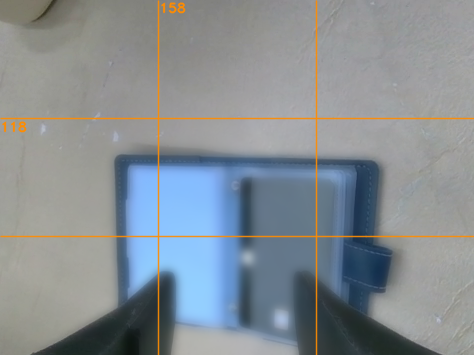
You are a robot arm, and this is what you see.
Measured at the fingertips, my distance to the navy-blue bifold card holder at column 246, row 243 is 0.090 metres.
